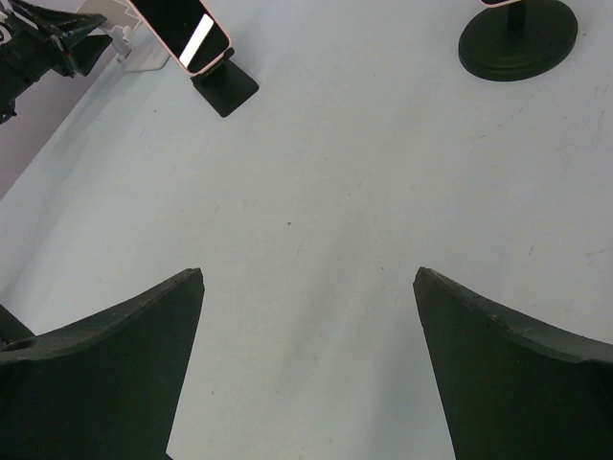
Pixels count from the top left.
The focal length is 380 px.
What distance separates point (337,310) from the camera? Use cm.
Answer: 34 centimetres
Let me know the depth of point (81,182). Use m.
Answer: 0.59 metres
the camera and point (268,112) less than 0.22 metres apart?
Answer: no
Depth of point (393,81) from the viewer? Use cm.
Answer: 44 centimetres
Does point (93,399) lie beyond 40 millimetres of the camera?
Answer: yes
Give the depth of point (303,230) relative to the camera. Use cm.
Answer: 39 centimetres
